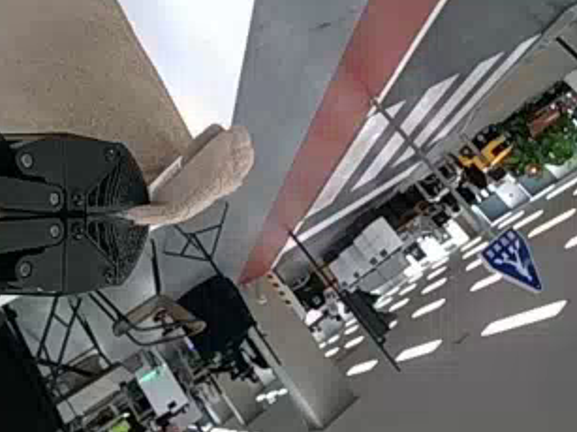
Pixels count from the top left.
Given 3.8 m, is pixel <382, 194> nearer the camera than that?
no
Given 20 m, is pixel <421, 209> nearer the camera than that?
yes
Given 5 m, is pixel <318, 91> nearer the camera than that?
yes
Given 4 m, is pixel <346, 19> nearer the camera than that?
yes
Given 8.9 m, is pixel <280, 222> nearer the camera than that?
yes
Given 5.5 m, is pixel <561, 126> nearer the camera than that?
no
